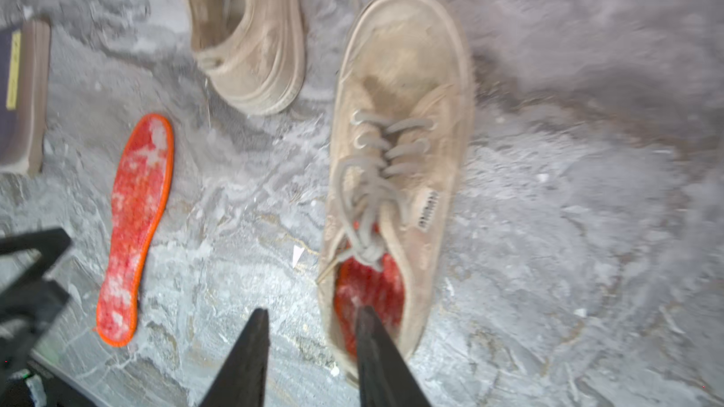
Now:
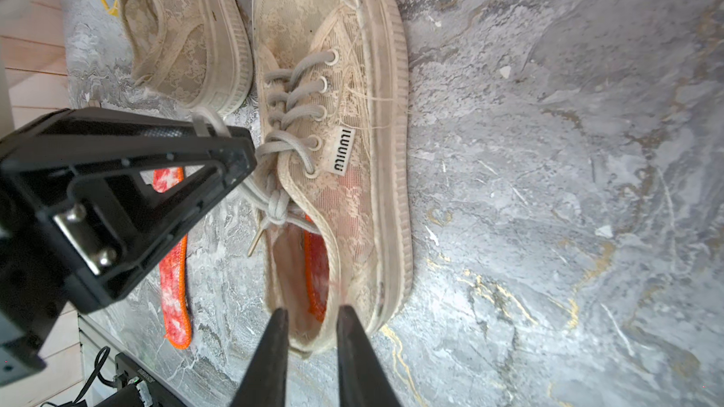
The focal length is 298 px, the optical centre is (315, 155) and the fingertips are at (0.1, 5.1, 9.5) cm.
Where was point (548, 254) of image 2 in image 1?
[538, 320]
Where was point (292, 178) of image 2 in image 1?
[392, 229]
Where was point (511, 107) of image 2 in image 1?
[540, 205]
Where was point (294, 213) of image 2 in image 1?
[382, 259]
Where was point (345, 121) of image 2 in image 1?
[434, 185]
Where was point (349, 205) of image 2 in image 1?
[422, 259]
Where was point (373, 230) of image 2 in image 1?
[429, 282]
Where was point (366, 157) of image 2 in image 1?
[439, 219]
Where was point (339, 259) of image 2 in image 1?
[411, 307]
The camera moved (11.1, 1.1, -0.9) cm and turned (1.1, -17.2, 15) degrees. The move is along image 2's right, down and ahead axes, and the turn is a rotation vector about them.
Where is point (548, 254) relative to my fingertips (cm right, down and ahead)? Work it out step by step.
In image 1: (538, 320)
Lens distortion: small
Without the rotation = (538, 320) rotated by (-1.1, 17.2, -15) degrees = (789, 291)
Disparity in x = 789 - 548 = 241 px
Pixels from centre = 789 - 315 = 474 px
Depth = (focal length · move right - pixels from centre · move ahead) / disparity = (298 · 11.1 - 474 · (-0.9)) / 241 = (3307.8 - (-426.6)) / 241 = 3734.4 / 241 = 15.5 cm
Right of the camera ≈ 12.2 cm
Down from the camera ≈ 4.8 cm
From the fingertips = (right, down, depth) - fingertips = (12.2, 4.8, 15.5) - (0.1, 5.1, 9.5) = (12.1, -0.3, 6.0) cm
Would closing now pinch that exact spot? no
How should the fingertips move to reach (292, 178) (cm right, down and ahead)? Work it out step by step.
In image 1: (392, 229)
Lens distortion: small
Without the rotation = (392, 229) rotated by (-1.1, 17.2, -15) degrees = (520, 208)
Disparity in x = 520 - 292 = 228 px
Pixels from centre = 520 - 315 = 205 px
Depth = (focal length · move right - pixels from centre · move ahead) / disparity = (298 · 11.1 - 205 · (-0.9)) / 228 = (3307.8 - (-184.5)) / 228 = 3492.3 / 228 = 15.3 cm
Right of the camera = (x - centre x) · depth / focal length = (292 - 315) · 15.3 / 298 = -1.2 cm
Down from the camera = (y - centre y) · depth / focal length = (178 - 155) · 15.3 / 298 = 1.2 cm
From the fingertips = (right, down, depth) - fingertips = (-1.2, 1.2, 15.3) - (0.1, 5.1, 9.5) = (-1.3, -3.9, 5.8) cm
Would closing now pinch that exact spot? no
